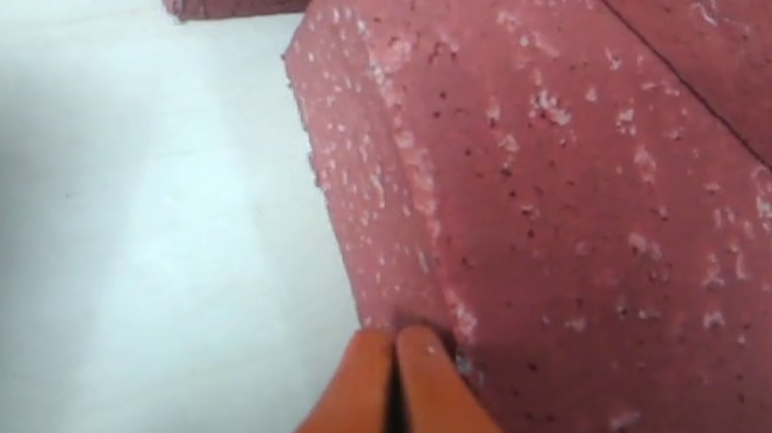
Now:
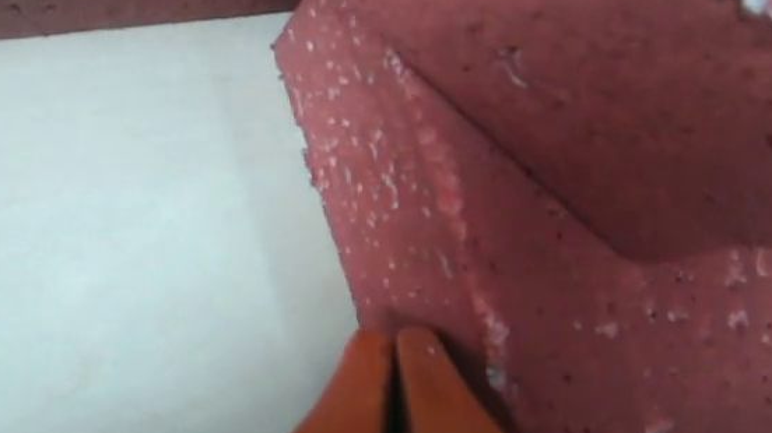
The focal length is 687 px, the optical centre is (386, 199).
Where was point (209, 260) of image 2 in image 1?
hidden
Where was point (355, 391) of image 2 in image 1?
on the gripper
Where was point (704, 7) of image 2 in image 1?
out of view
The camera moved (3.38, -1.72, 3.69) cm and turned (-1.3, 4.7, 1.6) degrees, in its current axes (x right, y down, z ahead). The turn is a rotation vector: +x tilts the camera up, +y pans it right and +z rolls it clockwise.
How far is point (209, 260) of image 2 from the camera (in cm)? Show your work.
Same point in image 1: hidden, so can't triangulate
Depth by eye ≈ 13.7 cm
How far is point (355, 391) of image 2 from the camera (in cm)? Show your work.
Same point in image 1: it moves with the camera, so can't triangulate
Depth by eye ≈ 9.2 cm
